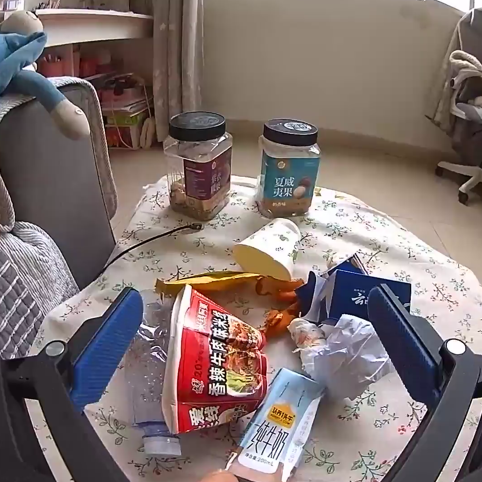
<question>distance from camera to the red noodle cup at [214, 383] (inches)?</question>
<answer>7.4 inches</answer>
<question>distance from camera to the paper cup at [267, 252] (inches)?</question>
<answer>13.7 inches</answer>
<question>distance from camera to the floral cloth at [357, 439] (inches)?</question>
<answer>7.5 inches</answer>
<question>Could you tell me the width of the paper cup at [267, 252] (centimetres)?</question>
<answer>7.5 centimetres</answer>
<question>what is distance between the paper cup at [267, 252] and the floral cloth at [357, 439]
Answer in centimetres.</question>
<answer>24.9 centimetres</answer>
